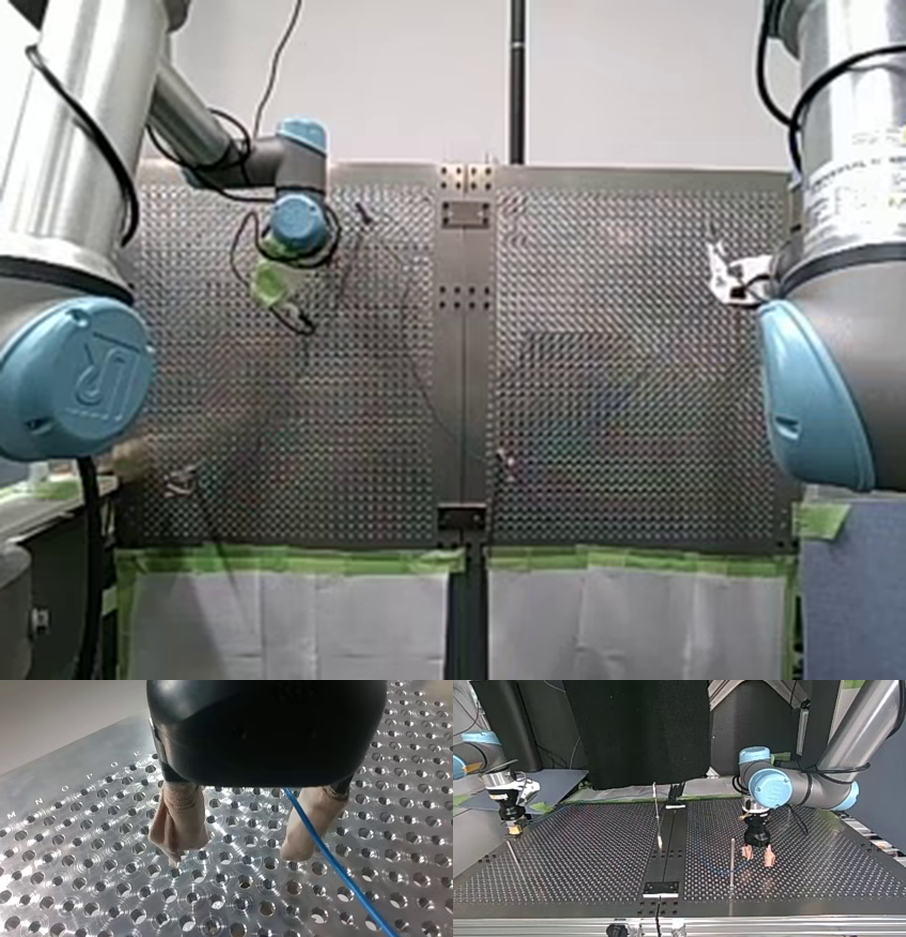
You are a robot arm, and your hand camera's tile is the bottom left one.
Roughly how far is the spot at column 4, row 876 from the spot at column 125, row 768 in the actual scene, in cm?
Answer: Approximately 10.9 cm.
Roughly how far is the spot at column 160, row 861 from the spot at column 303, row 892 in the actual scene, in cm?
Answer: Approximately 8.9 cm.
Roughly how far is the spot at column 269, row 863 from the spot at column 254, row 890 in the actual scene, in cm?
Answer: Approximately 2.1 cm.
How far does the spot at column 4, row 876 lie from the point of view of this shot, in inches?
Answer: Close to 8.0 in.
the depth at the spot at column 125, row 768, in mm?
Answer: It's roughly 255 mm from the lens.
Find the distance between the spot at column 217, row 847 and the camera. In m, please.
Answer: I'd say 0.207 m.
